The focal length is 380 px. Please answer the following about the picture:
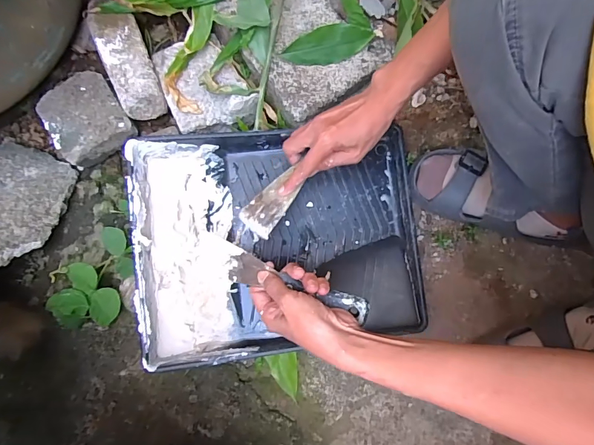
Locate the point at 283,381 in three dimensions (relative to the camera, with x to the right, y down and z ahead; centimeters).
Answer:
(-1.7, 21.3, 51.6)

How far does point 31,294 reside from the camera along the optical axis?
0.539 metres

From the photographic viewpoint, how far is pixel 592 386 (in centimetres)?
24.8

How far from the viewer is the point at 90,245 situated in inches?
21.86

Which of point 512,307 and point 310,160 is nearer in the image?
point 310,160

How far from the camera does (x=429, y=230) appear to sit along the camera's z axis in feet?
1.849

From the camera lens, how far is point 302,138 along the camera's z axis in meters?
0.447

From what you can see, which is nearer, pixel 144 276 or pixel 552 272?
pixel 144 276

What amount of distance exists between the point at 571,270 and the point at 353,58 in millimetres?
426

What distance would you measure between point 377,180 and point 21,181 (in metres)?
0.509

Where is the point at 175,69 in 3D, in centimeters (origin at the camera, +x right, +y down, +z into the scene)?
(-16.9, -21.4, 53.6)

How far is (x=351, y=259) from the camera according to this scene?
52.7cm

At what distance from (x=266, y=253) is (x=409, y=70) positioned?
0.919 feet

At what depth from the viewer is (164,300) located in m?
0.500

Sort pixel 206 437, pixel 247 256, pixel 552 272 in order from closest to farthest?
pixel 247 256, pixel 206 437, pixel 552 272

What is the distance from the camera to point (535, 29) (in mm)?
204

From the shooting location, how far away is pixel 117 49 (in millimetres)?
541

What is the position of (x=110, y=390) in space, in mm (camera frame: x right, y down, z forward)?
(-246, 222, 508)

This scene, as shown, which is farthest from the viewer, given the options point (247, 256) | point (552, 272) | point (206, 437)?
point (552, 272)

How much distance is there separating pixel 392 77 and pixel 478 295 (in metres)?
0.328

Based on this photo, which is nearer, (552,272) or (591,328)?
(591,328)

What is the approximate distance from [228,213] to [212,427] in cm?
27.7

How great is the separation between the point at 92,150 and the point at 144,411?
0.368 meters
